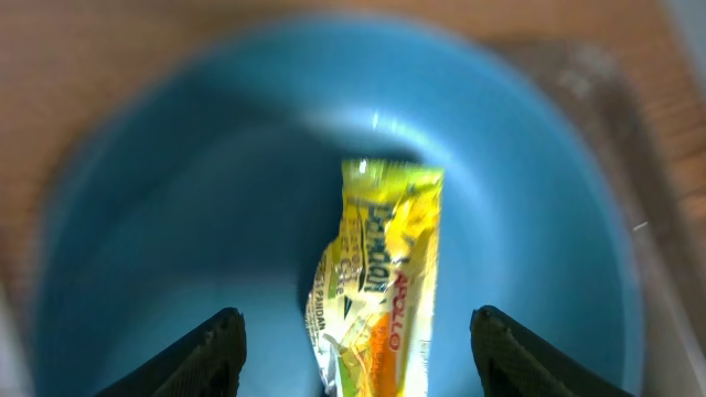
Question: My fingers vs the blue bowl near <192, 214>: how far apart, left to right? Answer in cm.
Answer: 6.5 cm to the left.

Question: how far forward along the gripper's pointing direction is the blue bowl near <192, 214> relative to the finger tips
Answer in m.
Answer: About 0.056 m.

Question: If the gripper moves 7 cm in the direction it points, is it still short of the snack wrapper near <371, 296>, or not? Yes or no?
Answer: No.

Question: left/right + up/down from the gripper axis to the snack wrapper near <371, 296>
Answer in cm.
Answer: 0.7 cm to the right, 2.1 cm down.

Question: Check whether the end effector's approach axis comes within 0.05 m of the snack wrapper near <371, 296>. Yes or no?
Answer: Yes.

